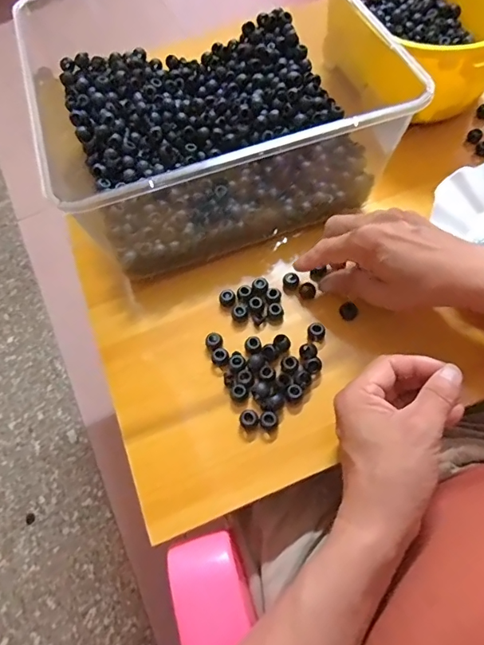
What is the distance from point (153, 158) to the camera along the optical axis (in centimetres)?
45.4

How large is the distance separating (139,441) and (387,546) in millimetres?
198

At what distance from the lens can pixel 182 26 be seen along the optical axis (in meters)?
1.793

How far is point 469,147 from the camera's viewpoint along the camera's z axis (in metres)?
0.507

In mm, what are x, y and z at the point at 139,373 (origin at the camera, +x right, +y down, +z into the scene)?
(-88, 44, 393)

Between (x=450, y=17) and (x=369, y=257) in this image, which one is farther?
(x=450, y=17)

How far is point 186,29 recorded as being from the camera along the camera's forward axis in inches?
70.91

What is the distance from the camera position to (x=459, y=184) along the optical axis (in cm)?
44.8

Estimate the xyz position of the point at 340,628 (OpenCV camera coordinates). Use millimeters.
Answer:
(55, 170, 260)

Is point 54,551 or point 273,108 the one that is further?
point 54,551

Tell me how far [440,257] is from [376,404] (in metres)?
0.121

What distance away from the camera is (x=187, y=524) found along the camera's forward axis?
0.342 meters

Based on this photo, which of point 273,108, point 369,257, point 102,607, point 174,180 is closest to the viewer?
point 174,180

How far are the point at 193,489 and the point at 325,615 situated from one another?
0.131m

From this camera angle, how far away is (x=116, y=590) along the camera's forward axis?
30.40 inches

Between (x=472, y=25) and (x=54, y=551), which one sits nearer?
(x=472, y=25)

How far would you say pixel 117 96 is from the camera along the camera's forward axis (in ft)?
1.562

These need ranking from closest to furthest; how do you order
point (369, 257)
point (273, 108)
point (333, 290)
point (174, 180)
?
point (174, 180) < point (369, 257) < point (333, 290) < point (273, 108)

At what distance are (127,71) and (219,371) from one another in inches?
13.67

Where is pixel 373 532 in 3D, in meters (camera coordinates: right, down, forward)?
(0.077, 0.123, 0.271)

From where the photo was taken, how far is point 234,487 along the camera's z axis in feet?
1.172

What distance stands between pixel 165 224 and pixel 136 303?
0.259 ft

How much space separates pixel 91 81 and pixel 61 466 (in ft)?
2.233
